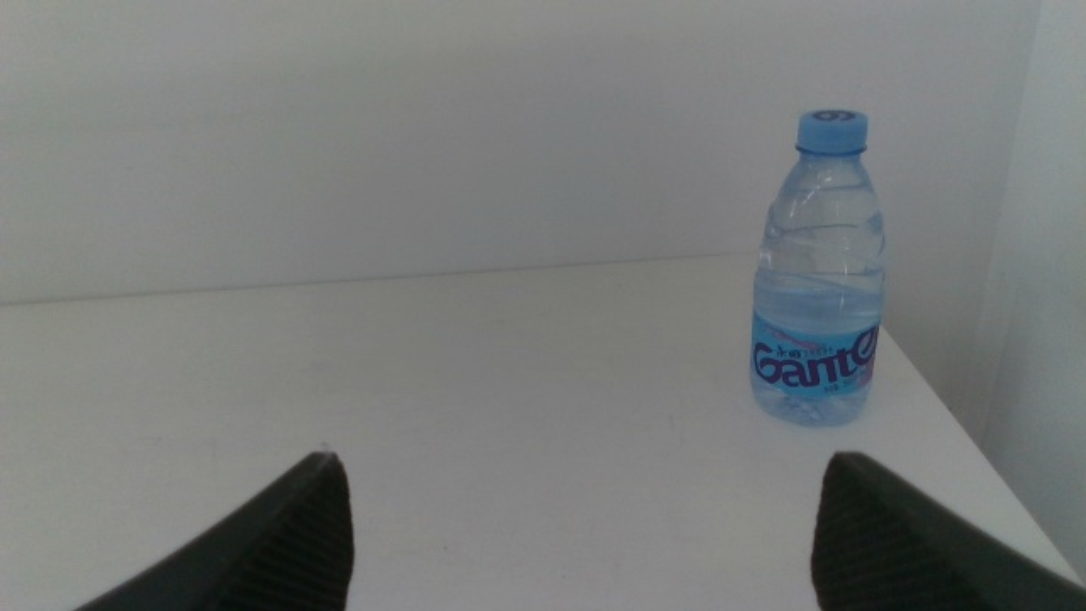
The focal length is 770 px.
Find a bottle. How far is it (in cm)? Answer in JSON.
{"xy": [820, 255], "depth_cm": 37.5}
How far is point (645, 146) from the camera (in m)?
0.57
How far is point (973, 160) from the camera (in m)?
0.58
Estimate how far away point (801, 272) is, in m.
0.38
